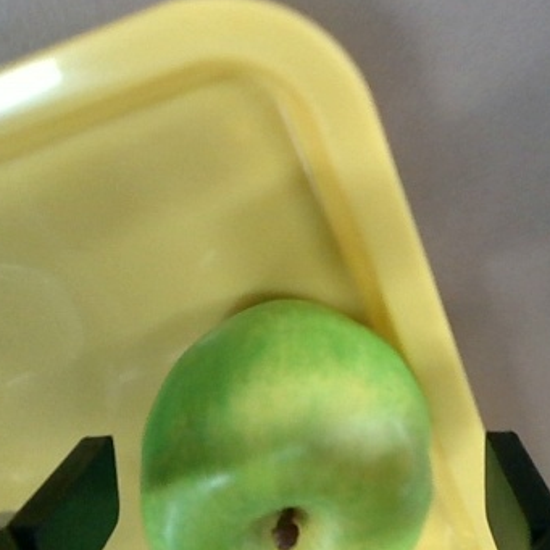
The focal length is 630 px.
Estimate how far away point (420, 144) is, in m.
0.18
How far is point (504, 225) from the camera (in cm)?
19.2
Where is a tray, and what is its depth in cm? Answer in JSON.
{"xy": [39, 228], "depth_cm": 17.1}
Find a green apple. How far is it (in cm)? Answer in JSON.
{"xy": [286, 475], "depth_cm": 14.2}
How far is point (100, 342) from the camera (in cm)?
18.7
